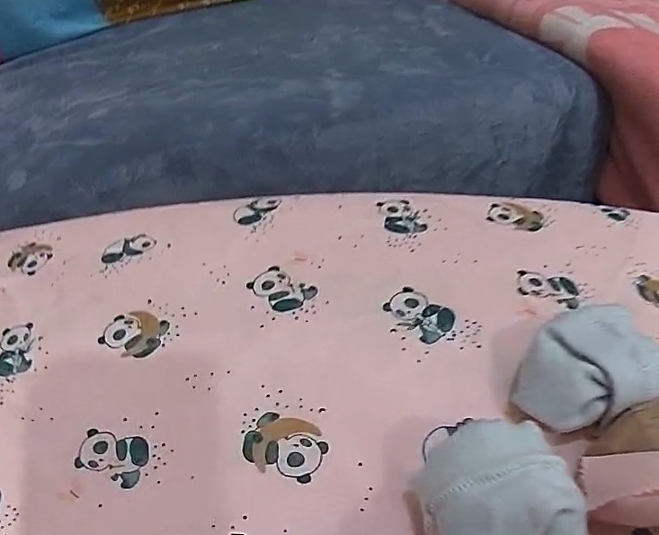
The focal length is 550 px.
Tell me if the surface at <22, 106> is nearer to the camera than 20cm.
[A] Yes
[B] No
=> B
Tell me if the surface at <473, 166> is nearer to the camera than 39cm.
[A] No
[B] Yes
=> A
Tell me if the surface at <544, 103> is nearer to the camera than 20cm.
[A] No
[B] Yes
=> A
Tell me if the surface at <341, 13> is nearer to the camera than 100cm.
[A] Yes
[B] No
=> A
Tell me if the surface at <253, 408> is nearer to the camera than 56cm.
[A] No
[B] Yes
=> B
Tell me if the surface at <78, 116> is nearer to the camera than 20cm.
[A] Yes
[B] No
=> B
